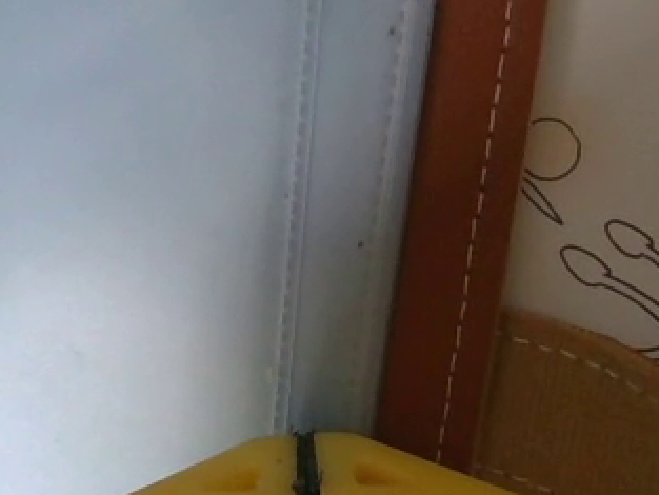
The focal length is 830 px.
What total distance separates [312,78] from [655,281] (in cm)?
4.2

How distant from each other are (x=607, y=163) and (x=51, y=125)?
61 mm

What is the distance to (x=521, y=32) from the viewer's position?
0.084 meters

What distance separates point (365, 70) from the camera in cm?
8.3

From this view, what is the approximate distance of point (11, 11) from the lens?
9.0cm

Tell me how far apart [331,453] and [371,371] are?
0.012 m

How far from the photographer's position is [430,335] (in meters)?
0.093

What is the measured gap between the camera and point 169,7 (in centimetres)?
8.4

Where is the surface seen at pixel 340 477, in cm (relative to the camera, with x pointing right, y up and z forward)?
(0.1, -2.2, 8.1)

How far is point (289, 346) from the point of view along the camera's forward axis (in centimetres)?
9.2

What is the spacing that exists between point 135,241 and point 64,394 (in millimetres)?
22

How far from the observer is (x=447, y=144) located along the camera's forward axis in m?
0.087

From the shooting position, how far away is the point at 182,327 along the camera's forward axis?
0.093 metres

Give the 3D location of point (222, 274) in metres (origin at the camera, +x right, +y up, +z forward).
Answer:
(-0.012, -0.003, 0.091)

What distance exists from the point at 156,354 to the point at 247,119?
0.030 meters

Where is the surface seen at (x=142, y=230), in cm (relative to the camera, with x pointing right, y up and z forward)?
(-2.1, 0.2, 9.1)

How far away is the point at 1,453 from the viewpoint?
104 millimetres
